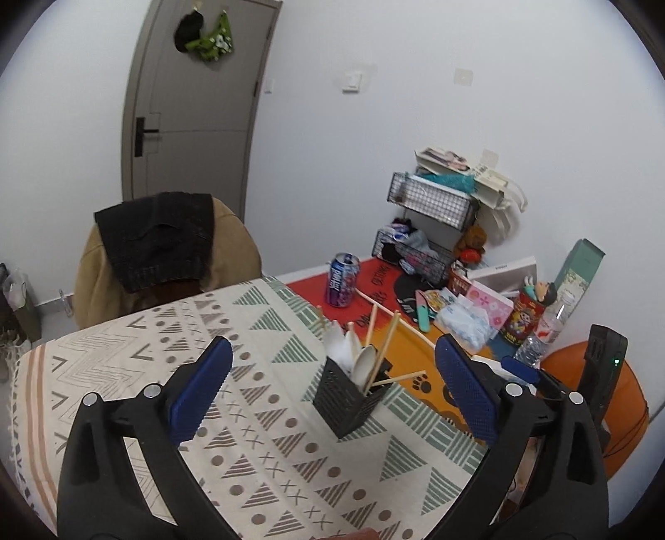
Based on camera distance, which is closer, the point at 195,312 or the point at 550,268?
the point at 195,312

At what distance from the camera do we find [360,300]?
24.47 inches

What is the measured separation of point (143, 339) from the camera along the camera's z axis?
0.352m

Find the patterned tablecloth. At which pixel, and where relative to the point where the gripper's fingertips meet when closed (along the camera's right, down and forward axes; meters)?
(166, 344), offset (-0.288, 0.102, 0.233)

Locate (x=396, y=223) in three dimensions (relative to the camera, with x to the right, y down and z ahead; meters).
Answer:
(0.221, -0.147, 0.852)

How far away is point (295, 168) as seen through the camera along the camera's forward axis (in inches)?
50.61

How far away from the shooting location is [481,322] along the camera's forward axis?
50.7 centimetres

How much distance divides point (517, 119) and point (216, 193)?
172.4 cm

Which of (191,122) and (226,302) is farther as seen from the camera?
(191,122)

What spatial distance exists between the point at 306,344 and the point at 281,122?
130.7 centimetres

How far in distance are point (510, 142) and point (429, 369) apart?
67.8 centimetres

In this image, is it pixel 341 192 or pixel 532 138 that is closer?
pixel 532 138

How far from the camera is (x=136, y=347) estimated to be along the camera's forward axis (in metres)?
0.333

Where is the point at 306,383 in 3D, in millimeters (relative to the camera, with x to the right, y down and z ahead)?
(-42, 186, 375)

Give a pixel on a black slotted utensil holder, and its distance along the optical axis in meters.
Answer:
(351, 401), 0.264 meters

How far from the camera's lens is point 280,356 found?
1.351ft

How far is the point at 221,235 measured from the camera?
23.26 inches

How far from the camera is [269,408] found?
321mm

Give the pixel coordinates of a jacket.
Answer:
[162, 249]

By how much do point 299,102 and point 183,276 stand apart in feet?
3.639
